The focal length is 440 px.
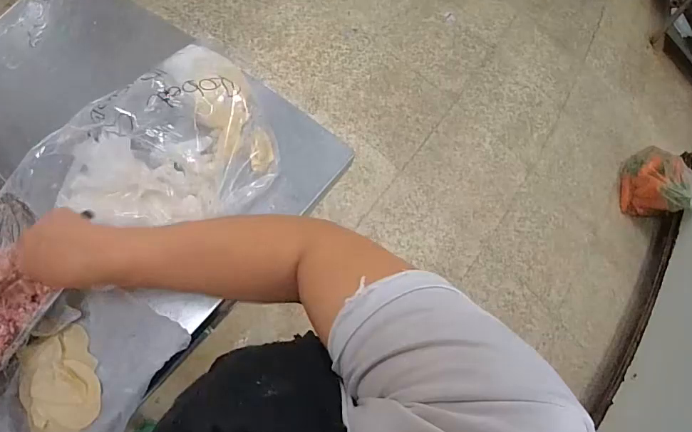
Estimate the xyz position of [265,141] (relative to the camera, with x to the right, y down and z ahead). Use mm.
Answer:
(-104, -98, 566)

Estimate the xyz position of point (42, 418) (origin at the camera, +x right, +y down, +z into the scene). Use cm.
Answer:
(-37.5, 26.4, 41.8)

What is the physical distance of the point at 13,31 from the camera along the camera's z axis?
0.59m

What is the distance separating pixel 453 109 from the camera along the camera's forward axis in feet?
5.50

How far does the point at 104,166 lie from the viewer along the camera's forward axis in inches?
18.37

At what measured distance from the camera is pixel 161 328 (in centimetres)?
49.7

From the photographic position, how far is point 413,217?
151.5 cm

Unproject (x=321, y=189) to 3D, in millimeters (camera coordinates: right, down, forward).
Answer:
(-33, -35, 597)

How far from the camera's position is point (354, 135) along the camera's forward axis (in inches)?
61.18

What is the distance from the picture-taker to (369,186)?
4.991 feet

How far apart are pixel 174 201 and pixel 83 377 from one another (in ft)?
0.83

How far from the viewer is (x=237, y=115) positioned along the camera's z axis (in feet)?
1.63

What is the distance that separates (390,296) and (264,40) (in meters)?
1.59

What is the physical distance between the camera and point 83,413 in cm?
42.9
